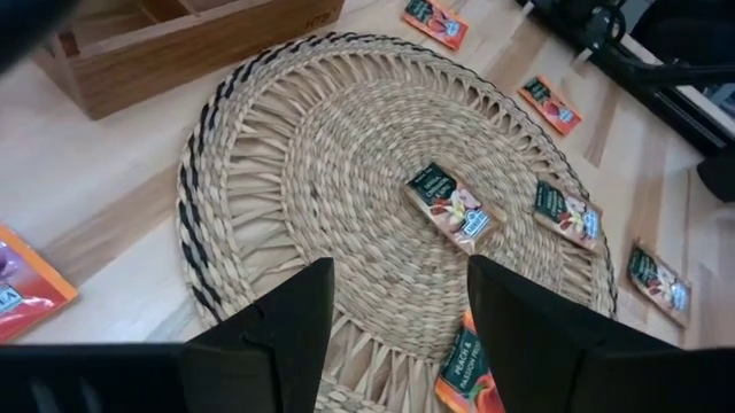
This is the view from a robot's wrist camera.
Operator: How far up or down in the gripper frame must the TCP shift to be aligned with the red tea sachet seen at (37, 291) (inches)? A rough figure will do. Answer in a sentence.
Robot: Nudge it 2 inches down.
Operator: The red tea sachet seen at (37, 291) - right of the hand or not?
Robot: No.
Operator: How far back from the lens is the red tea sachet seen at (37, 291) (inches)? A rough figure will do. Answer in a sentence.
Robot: That's 7 inches.
